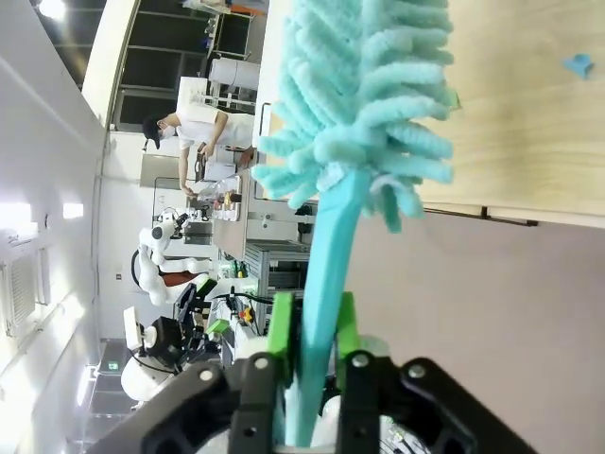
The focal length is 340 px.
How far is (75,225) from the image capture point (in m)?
4.071

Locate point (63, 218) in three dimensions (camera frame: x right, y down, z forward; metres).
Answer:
(-3.010, -0.192, 3.566)

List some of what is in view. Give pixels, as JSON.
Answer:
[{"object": "duster", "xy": [365, 104]}]

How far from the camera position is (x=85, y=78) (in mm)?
4810

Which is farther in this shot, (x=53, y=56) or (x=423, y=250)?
(x=53, y=56)

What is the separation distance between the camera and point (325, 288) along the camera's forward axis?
11.7 cm

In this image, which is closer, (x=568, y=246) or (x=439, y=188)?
(x=439, y=188)

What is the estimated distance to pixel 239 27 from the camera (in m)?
5.445

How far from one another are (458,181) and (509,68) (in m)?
0.099

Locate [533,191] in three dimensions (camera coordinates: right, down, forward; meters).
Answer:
(0.152, -0.028, 0.188)

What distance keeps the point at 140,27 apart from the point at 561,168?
23.255 feet

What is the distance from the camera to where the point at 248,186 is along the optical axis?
2.128 m

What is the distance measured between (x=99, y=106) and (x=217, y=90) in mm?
2389

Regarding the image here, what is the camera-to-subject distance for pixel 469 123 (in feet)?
0.783

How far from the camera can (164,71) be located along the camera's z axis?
5.524 m

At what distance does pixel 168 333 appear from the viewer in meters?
0.559

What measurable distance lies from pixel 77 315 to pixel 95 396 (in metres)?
1.256

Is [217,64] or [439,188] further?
[217,64]
